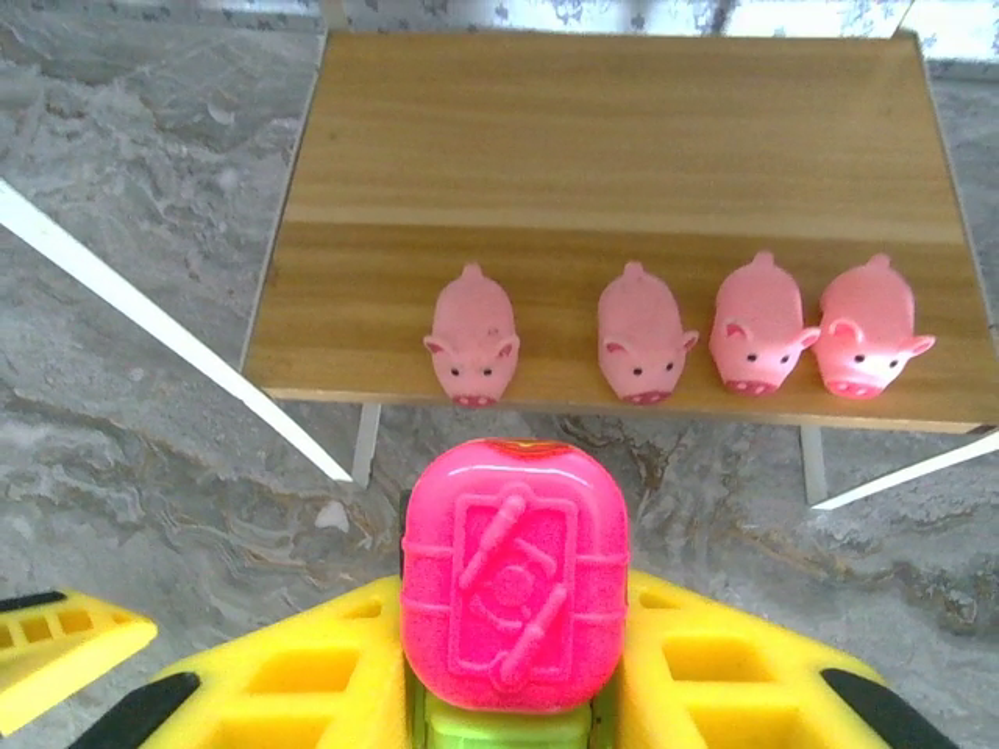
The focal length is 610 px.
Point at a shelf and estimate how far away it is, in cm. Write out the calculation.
Pixel: (609, 141)
Edge pixels: (285, 210), (967, 234)
Apparent size = √((967 - 285)² + (234 - 210)²) = 682 px
Real size ≈ 28.9 cm
Depth = focal length × real size / apparent size = 610 × 28.9 / 682 = 25.8 cm
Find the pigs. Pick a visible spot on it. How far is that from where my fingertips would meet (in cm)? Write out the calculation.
Where the fingertips would meet: pixel (508, 605), depth ≈ 9.3 cm
Pigs: pixel (645, 336), depth ≈ 21.0 cm
Forward = object depth - fingertip depth = 21.0 - 9.3 = 11.7 cm
Right of the fingertips ≈ 4.8 cm
Down from the fingertips ≈ -4.9 cm
Distance = √(forward² + right² + down²) = √(11.7² + 4.8² + (-4.9)²) = 13.6 cm
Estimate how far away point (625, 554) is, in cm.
6.6
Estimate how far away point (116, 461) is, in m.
0.400
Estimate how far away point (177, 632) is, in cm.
35.8
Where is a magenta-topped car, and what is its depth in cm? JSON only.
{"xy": [515, 570], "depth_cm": 6.3}
